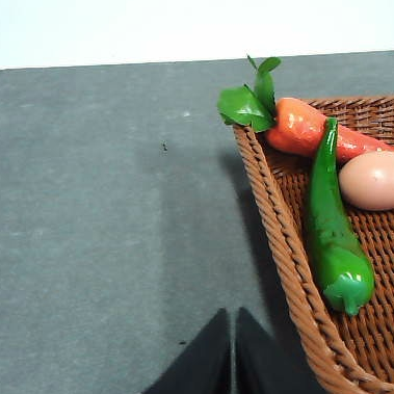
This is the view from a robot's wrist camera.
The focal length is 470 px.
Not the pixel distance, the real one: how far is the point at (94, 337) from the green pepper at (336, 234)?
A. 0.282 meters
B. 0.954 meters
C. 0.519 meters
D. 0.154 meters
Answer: D
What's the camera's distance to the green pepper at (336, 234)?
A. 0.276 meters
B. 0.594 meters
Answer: A
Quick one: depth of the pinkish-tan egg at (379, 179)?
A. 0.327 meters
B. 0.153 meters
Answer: A
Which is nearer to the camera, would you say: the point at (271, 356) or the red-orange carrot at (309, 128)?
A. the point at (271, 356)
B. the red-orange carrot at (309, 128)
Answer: A
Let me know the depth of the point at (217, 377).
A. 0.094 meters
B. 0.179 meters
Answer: A
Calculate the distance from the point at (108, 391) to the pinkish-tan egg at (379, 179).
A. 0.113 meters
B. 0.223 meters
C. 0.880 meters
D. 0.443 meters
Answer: B
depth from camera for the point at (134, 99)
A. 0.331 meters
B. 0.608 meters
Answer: B
